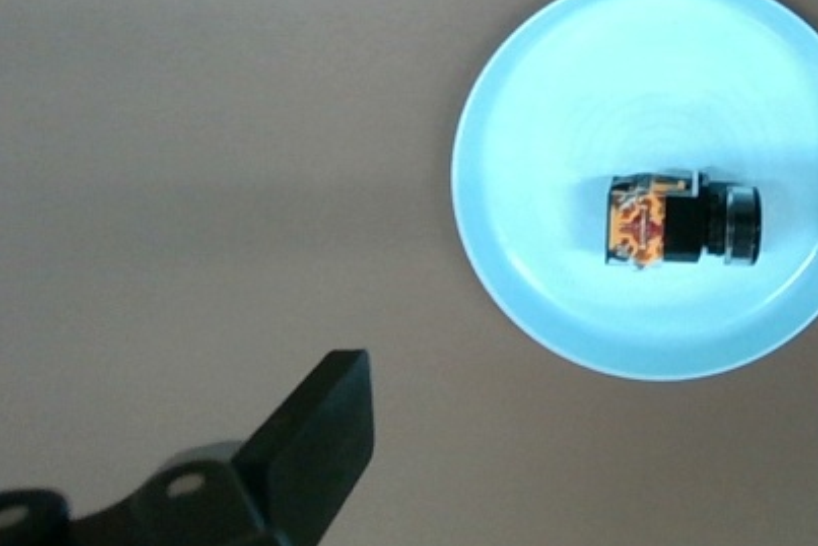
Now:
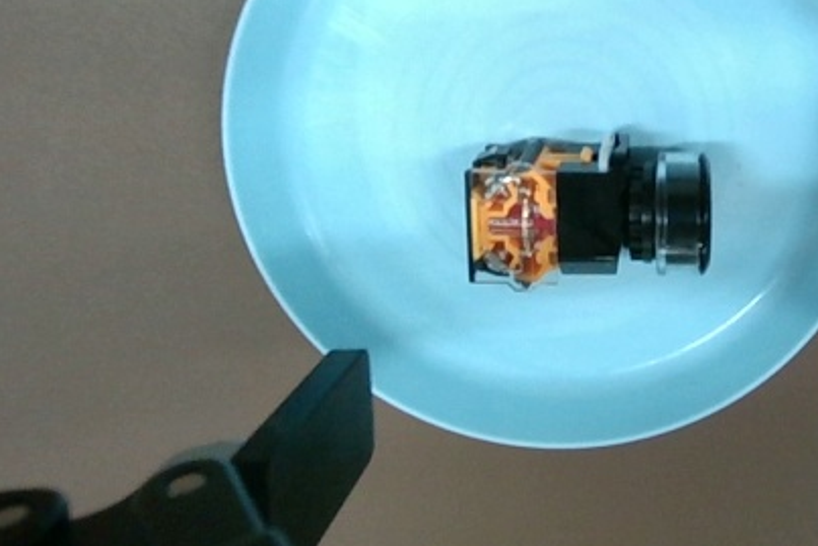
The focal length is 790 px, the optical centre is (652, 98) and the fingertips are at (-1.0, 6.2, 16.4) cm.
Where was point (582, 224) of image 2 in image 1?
[679, 229]
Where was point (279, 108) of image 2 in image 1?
[483, 152]
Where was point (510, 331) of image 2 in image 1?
[628, 298]
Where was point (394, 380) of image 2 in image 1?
[550, 328]
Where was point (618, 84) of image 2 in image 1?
[701, 140]
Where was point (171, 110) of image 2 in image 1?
[410, 153]
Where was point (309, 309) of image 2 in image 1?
[496, 280]
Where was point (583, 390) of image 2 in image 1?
[672, 341]
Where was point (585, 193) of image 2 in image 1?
[683, 210]
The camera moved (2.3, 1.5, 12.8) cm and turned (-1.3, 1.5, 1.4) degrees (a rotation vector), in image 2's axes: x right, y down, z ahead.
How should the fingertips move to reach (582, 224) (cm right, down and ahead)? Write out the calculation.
Same point in image 1: (679, 229)
Lens distortion: small
With the camera's turn undone = (679, 229) rotated by (1.3, -1.5, -1.4) degrees = (661, 210)
Shift in x = 661 - 582 = 79 px
Pixels from centre = 661 - 652 = 9 px
Depth = (focal length · move right - pixels from centre · move ahead) / shift = (790 · 2.3 - 9 · 12.8) / 79 = (1817 - 115.2) / 79 = 1701.8 / 79 = 21.5 cm
Right of the camera = (x - centre x) · depth / focal length = (582 - 652) · 21.5 / 790 = -1.9 cm
Down from the camera = (y - centre y) · depth / focal length = (224 - 98) · 21.5 / 790 = 3.4 cm
Offset = (right, down, depth) - fingertips = (-1.9, 3.4, 21.5) - (-1.0, 6.2, 16.4) = (-0.9, -2.8, 5.1) cm
Between the fingers? no
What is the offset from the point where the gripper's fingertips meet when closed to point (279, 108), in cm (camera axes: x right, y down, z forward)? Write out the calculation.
Same point in image 1: (483, 152)
Lens distortion: small
With the camera's turn undone = (483, 152) rotated by (1.3, -1.5, -1.4) degrees = (463, 139)
Shift in x = 463 - 279 = 184 px
Pixels from centre = 463 - 652 = -189 px
Depth = (focal length · move right - pixels from centre · move ahead) / shift = (790 · 2.3 - (-189) · 12.8) / 184 = (1817 - (-2419.2)) / 184 = 4236.2 / 184 = 23.0 cm
Right of the camera = (x - centre x) · depth / focal length = (279 - 652) · 23.0 / 790 = -10.9 cm
Down from the camera = (y - centre y) · depth / focal length = (108 - 98) · 23.0 / 790 = 0.3 cm
Offset = (right, down, depth) - fingertips = (-10.9, 0.3, 23.0) - (-1.0, 6.2, 16.4) = (-9.9, -5.9, 6.6) cm
Between the fingers? no
